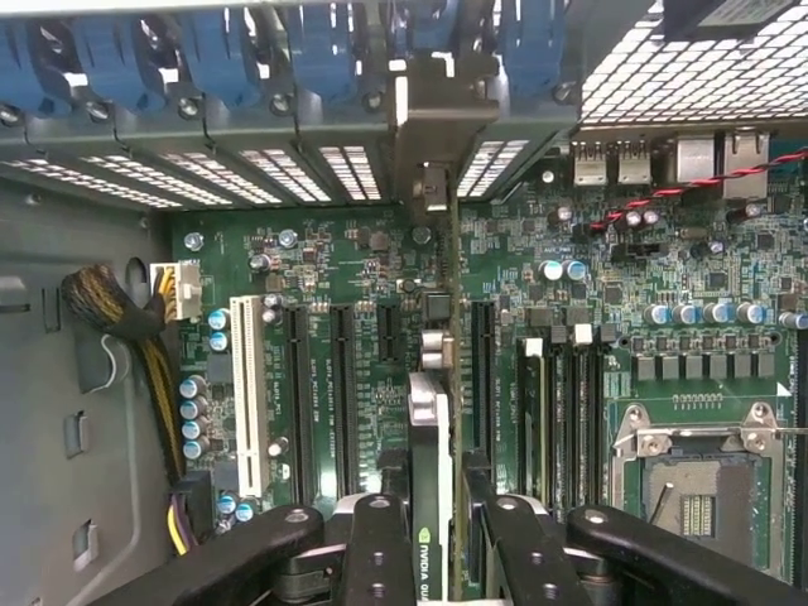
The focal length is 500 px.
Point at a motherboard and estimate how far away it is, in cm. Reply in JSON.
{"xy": [629, 352], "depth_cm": 21.8}
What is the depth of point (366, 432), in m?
0.221
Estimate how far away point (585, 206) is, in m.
0.213
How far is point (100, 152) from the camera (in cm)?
11.9
